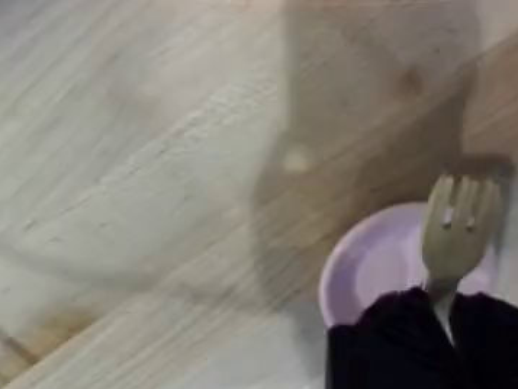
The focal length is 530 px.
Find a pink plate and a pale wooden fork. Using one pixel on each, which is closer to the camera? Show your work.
Pink plate: pixel (373, 267), depth ≈ 23.3 cm
Pale wooden fork: pixel (463, 205), depth ≈ 18.5 cm
Depths: 18.5 < 23.3
Closer to the camera: pale wooden fork
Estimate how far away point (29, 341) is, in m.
0.23
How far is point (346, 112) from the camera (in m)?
0.20
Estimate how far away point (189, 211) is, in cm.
21.1
